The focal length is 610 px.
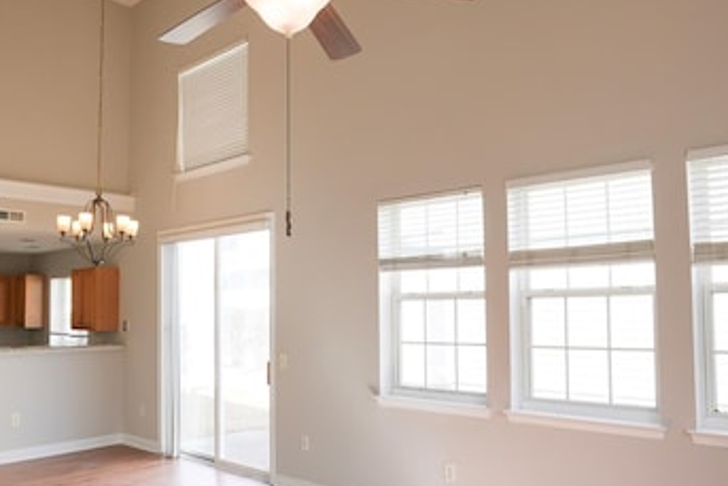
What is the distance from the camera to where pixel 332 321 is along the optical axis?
4811 mm

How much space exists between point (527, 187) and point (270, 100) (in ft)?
8.18

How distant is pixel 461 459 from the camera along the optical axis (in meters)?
4.08

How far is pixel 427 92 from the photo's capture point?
440 cm

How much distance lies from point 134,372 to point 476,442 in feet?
13.7

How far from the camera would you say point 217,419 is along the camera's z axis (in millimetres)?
5818

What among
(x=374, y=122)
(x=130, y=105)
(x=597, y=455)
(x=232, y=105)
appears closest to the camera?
(x=597, y=455)

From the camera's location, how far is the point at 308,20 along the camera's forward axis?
2.10 meters

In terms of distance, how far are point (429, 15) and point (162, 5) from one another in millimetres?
3566

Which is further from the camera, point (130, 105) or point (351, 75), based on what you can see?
point (130, 105)

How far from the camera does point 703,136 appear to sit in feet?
11.1

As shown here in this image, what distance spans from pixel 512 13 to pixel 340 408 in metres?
3.03

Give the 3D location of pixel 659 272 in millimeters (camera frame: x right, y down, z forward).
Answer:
(1591, 171, 3476)

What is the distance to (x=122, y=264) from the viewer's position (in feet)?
22.4

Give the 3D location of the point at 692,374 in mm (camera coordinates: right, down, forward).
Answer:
(1720, 703, 3352)

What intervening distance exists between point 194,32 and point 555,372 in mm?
2838

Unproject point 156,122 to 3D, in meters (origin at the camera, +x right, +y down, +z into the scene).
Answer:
(-2.29, -1.31, 6.61)

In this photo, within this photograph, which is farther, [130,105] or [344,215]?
[130,105]

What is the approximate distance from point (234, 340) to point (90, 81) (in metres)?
3.37

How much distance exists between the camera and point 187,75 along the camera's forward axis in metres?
6.31

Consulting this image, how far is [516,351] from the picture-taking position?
395 centimetres

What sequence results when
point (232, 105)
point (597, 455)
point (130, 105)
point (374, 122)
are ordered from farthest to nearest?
point (130, 105), point (232, 105), point (374, 122), point (597, 455)

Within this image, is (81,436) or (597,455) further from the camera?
(81,436)
